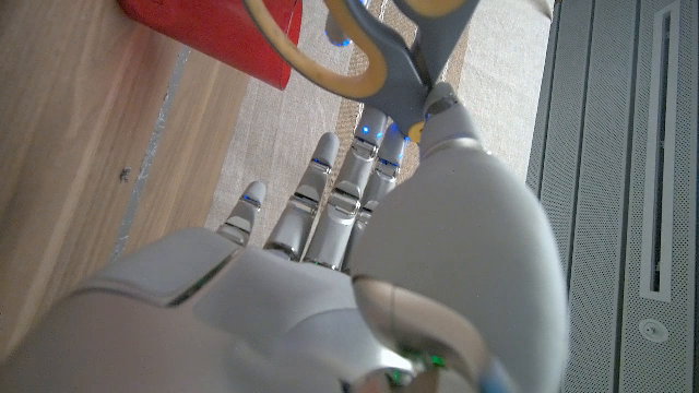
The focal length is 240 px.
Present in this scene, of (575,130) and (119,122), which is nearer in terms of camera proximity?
(119,122)

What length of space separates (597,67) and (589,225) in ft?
2.543

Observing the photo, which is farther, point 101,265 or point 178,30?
point 101,265

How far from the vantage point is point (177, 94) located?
0.304 metres

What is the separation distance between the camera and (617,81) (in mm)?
1167

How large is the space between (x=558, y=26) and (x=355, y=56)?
1699mm

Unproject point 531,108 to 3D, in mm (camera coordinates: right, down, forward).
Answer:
(557, -281, 764)

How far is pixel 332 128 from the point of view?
60.6 cm

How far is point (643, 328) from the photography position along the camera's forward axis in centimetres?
92.6

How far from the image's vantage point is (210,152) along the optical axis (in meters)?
0.450

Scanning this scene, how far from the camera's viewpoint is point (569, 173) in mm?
1271

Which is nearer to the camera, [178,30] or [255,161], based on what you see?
[178,30]

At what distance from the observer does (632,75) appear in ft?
3.662

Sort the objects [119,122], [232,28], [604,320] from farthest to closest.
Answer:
[604,320] > [119,122] > [232,28]

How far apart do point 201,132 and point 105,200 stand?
19.7cm

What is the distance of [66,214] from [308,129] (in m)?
0.451

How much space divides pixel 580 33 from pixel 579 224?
103.6 cm

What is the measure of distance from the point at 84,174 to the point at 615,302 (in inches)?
62.67

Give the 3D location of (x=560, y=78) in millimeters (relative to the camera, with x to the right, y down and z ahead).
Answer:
(1215, -692, 1430)

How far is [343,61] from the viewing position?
0.628m

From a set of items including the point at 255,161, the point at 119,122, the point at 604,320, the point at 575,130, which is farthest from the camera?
the point at 575,130

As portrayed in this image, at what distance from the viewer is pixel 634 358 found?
93.0 centimetres

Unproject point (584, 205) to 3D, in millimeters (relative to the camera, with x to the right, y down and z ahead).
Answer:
(1123, 3, 1184)
